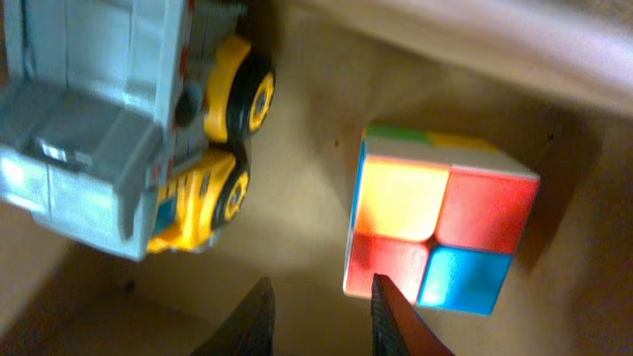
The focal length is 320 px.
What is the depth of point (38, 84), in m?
0.08
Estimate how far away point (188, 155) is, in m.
0.10
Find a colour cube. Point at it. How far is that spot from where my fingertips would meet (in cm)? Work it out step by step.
Where the fingertips would meet: at (313, 294), depth ≈ 9.5 cm
Colour cube: at (445, 196), depth ≈ 9.7 cm
Forward = object depth - fingertip depth = 9.7 - 9.5 = 0.2 cm
Right of the fingertips ≈ 4.0 cm
Down from the fingertips ≈ -2.9 cm
Distance = √(forward² + right² + down²) = √(0.2² + 4.0² + (-2.9)²) = 4.9 cm
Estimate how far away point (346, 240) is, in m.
0.16
